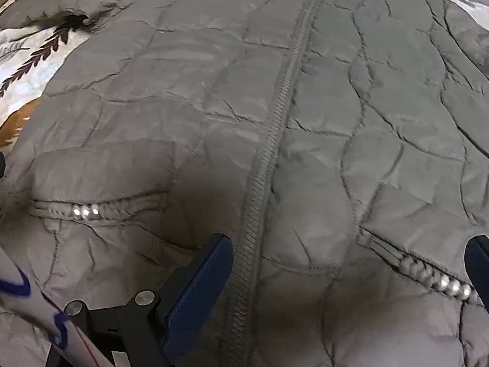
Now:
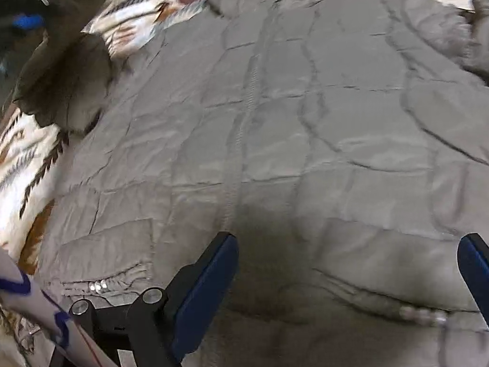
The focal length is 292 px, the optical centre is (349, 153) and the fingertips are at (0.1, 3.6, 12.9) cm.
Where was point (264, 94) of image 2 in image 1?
[313, 49]
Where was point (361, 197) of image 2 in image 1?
[408, 170]
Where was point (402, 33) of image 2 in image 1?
[443, 37]
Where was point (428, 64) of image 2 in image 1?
[464, 71]
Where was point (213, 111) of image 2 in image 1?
[256, 49]
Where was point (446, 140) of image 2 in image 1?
[475, 142]
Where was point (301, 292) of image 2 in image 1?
[349, 249]
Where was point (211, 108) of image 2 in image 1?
[253, 45]
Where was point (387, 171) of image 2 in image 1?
[430, 153]
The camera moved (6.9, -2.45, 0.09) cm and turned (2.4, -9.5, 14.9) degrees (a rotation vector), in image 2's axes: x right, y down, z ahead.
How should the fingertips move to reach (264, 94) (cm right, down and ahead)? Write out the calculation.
In image 1: (313, 49)
Lens distortion: small
Corrected for the turn = (313, 49) rotated by (-2.4, 9.5, -14.9) degrees = (338, 70)
Parallax in x = 338 - 264 = 74 px
Pixels from centre = 338 - 349 = -11 px
Depth = (focal length × move right - pixels from centre × move ahead) / parallax = (292 × 6.9 - (-11) × 0.09) / 74 = (2014.8 - (-0.99)) / 74 = 2015.79 / 74 = 27.2 cm
Right of the camera ≈ -8.3 cm
Down from the camera ≈ -5.8 cm
From the fingertips = (right, down, depth) - fingertips = (-8.3, -5.8, 27.2) - (0.1, 3.6, 12.9) = (-8.4, -9.4, 14.3) cm
Between the fingers? no
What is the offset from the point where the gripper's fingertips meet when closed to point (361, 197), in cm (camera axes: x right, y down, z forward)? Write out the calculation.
In image 1: (408, 170)
Lens distortion: small
Corrected for the turn = (408, 170) rotated by (-2.4, 9.5, -14.9) degrees = (465, 160)
Parallax in x = 465 - 361 = 104 px
Pixels from centre = 465 - 349 = 116 px
Depth = (focal length × move right - pixels from centre × move ahead) / parallax = (292 × 6.9 - 116 × 0.09) / 104 = (2014.8 - 10.44) / 104 = 2004.36 / 104 = 19.3 cm
Right of the camera = (x - centre x) × depth / focal length = (361 - 349) × 19.3 / 292 = 0.8 cm
Down from the camera = (y - centre y) × depth / focal length = (197 - 153) × 19.3 / 292 = 2.9 cm
From the fingertips = (right, down, depth) - fingertips = (0.8, 2.9, 19.3) - (0.1, 3.6, 12.9) = (0.7, -0.7, 6.4) cm
Between the fingers? no
